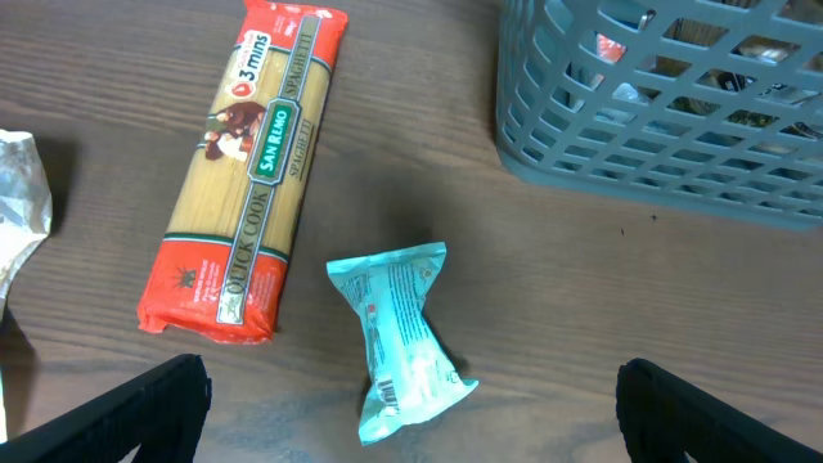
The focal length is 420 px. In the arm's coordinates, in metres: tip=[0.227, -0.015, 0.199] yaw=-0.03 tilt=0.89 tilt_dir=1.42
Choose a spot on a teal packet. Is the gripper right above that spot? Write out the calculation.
Teal packet: at (383, 281)
Going straight down, the gripper lands at: (368, 405)
Error right in the image ≈ 0.006 m
Error up in the image ≈ 0.076 m
Image right, in the arm's axes = (cos(yaw), sin(yaw)) = (cos(-0.03), sin(-0.03)) = (1.000, -0.030)
Image up, in the arm's axes = (-sin(yaw), cos(yaw)) = (0.030, 1.000)
Move = error right × image right + error up × image up = 0.006 × (1.000, -0.030) + 0.076 × (0.030, 1.000) = (0.008, 0.076) m
Target = tip + move = (0.227, -0.015) + (0.008, 0.076) = (0.235, 0.061) m
Distance to move = √(0.008² + 0.076²) = 0.076 m
Lined up (within 0.02 m)? 0.076 ≥ 0.02, so no
